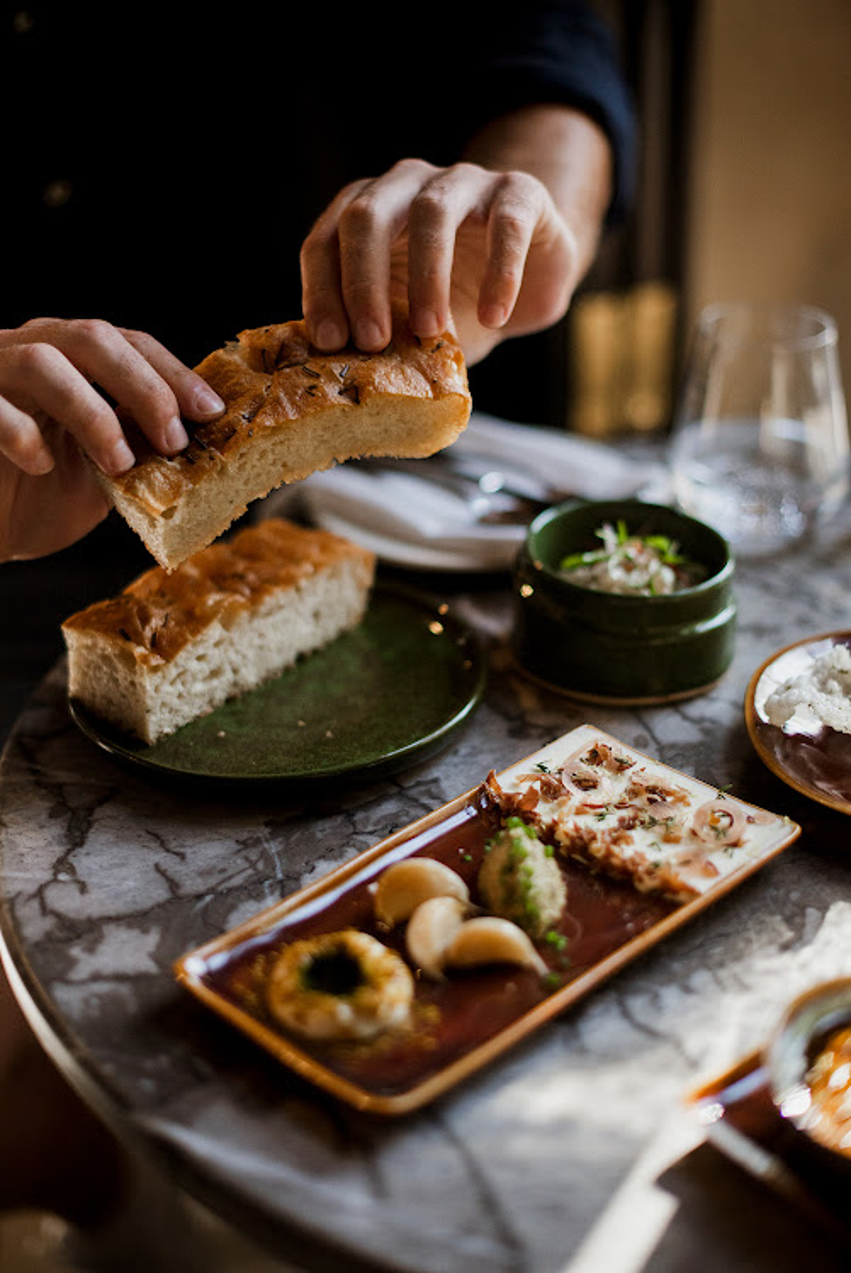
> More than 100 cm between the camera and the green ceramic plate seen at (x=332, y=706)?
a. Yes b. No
b
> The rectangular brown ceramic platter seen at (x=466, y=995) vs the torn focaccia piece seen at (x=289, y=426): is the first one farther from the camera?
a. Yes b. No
b
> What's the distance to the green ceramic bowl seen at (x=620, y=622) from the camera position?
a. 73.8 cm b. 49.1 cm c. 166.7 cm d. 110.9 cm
a
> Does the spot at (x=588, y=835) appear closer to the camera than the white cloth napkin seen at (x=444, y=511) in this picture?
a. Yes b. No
a
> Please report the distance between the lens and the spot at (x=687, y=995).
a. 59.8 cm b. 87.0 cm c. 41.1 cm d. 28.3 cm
a
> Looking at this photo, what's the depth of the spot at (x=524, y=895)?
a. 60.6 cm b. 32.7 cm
a
